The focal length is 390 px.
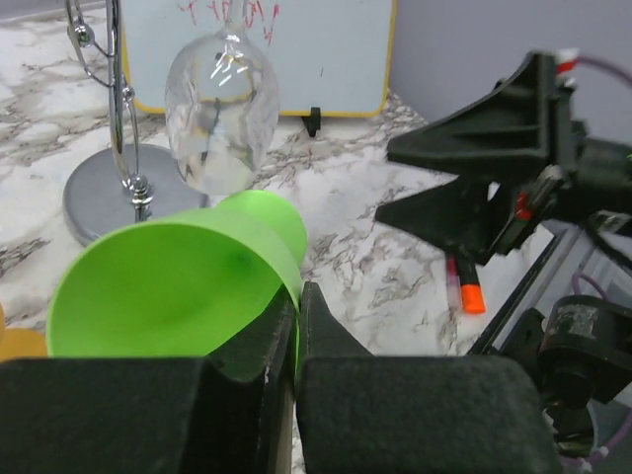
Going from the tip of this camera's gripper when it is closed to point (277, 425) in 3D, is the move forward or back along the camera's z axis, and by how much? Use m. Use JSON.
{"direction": "back", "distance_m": 0.069}

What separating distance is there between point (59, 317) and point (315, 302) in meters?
0.081

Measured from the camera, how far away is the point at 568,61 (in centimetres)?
28.1

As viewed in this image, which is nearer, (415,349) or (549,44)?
(415,349)

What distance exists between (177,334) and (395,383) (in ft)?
0.481

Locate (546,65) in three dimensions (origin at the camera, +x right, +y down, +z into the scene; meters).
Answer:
(0.140, -0.108, 0.236)

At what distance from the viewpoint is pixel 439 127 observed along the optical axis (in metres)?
0.228

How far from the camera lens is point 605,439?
0.438 meters

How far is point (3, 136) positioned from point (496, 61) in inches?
25.53

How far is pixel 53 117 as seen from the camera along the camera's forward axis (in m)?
0.456

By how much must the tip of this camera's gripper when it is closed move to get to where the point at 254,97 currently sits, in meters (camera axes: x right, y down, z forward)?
(-0.030, -0.101, 0.071)

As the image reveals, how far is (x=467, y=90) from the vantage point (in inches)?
24.33

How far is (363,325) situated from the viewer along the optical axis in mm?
431

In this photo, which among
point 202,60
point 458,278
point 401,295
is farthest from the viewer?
point 458,278

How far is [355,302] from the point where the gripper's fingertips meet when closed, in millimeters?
302

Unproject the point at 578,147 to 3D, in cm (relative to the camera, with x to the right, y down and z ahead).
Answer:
(15.5, -5.6, 22.9)

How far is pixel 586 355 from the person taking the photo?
1.072ft

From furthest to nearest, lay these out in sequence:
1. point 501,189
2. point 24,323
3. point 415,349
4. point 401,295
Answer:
point 401,295 → point 415,349 → point 24,323 → point 501,189

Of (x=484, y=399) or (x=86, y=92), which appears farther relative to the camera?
(x=86, y=92)

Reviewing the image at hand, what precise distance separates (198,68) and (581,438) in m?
0.526

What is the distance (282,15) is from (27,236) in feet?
1.262

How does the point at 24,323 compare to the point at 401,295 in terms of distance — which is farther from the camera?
the point at 401,295

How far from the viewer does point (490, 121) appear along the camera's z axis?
0.759 feet

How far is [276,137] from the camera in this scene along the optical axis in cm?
53.7

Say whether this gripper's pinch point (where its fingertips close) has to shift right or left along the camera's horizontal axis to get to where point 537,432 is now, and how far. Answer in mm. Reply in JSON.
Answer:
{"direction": "right", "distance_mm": 24}

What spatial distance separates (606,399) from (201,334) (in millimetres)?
369

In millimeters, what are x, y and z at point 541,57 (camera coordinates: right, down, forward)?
(138, -114, 237)
